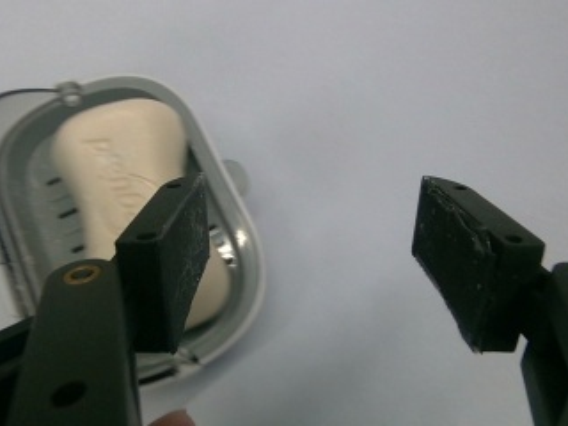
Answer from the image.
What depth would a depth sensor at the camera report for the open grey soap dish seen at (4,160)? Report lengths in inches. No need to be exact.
The open grey soap dish seen at (4,160) is at a depth of 6 inches.
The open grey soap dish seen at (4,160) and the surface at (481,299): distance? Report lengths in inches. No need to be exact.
Taking depth into account, the open grey soap dish seen at (4,160) and the surface at (481,299) are 7 inches apart.
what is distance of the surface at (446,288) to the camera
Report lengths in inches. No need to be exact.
The camera is separated from the surface at (446,288) by 4 inches.
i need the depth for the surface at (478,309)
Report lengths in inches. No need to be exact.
The depth of the surface at (478,309) is 3 inches.
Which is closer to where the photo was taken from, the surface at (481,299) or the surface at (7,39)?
Of the surface at (7,39) and the surface at (481,299), the one nearer the lens is the surface at (481,299).
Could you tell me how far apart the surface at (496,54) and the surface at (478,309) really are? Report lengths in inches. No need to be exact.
The vector from the surface at (496,54) to the surface at (478,309) has a length of 8 inches.
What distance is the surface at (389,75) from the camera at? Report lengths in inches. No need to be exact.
In this image, the depth of the surface at (389,75) is roughly 9 inches.
